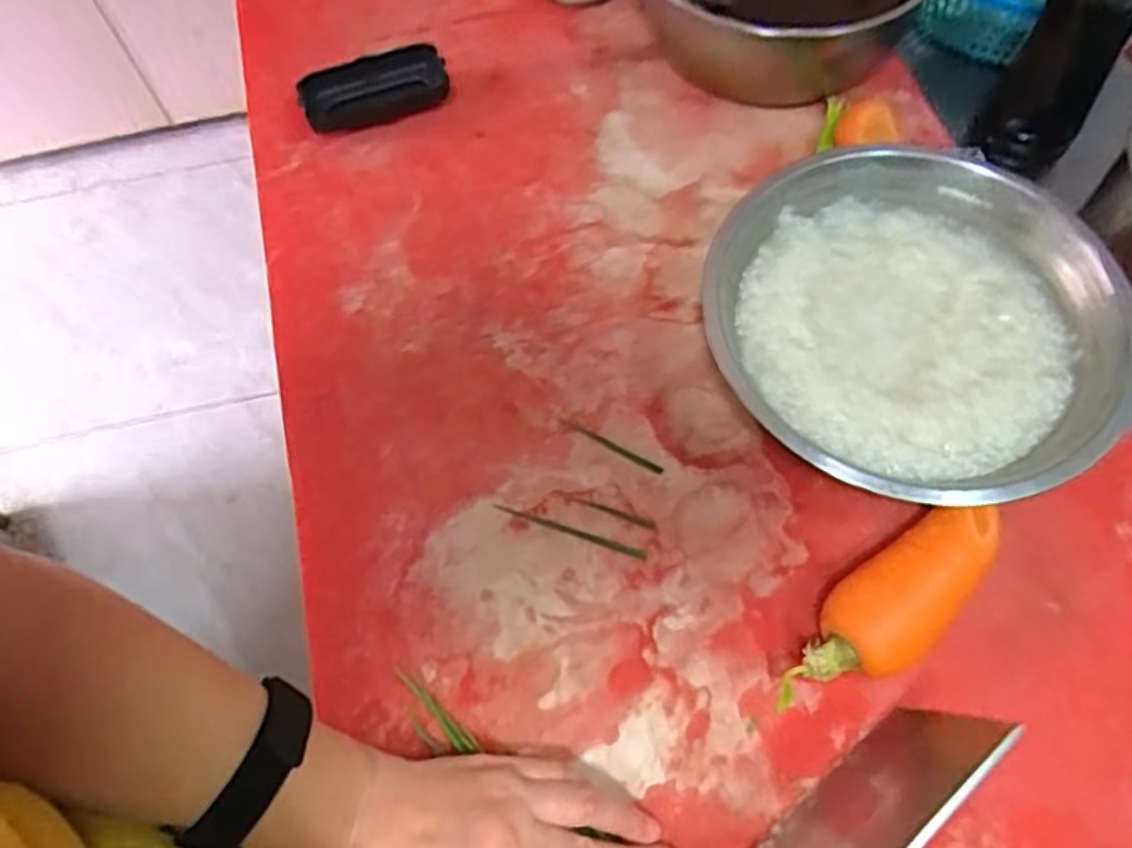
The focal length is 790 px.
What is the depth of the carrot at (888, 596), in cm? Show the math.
Edges: (777, 699), (1000, 526)
True size ≈ 15.0 cm
Size in the image = √((1000 - 777)² + (699 - 526)²) = 282 px
Depth = focal length · true size / size in the image = 790 · 15.0 / 282 = 42.0 cm
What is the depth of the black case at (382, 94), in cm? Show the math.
Edges: (302, 108), (447, 72)
True size ≈ 11.4 cm
Size in the image = √((447 - 302)² + (108 - 72)²) = 149 px
Depth = focal length · true size / size in the image = 790 · 11.4 / 149 = 60.4 cm
